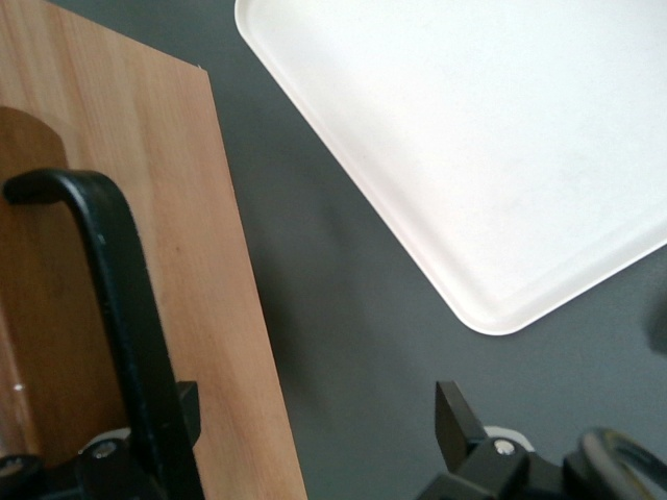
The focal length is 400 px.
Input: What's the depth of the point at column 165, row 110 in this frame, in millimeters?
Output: Approximately 191 mm.
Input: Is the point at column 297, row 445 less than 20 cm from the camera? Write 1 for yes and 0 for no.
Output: 0
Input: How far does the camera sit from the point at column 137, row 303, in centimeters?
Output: The camera is 10.6 cm from the point at column 137, row 303.
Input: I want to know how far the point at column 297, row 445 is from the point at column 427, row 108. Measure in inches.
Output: Somewhere around 14.1 in.
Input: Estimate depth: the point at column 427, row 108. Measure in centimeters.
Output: The camera is 32.4 cm from the point at column 427, row 108.
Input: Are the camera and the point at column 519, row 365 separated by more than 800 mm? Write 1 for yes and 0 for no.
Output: 0
